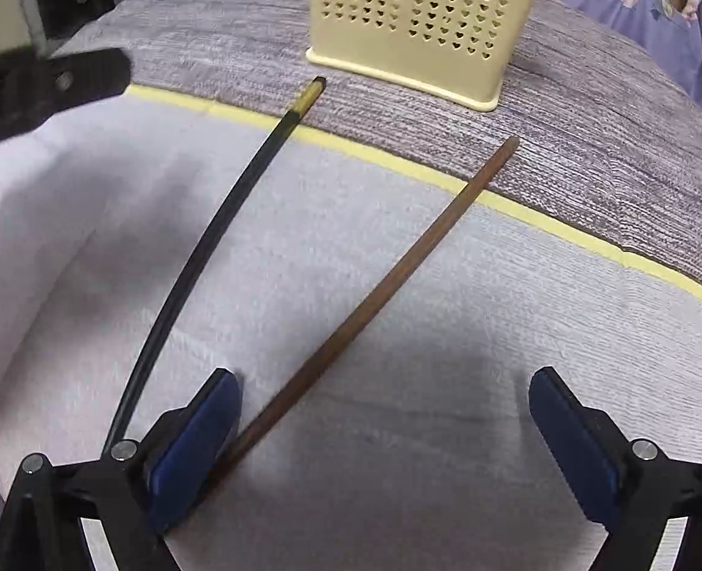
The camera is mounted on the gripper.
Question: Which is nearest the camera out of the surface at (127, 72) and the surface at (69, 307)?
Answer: The surface at (127, 72)

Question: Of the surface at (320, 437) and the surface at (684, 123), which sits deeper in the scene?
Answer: The surface at (684, 123)

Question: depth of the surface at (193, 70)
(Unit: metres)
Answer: 0.216 m

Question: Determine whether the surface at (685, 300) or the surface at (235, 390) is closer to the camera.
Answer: The surface at (235, 390)

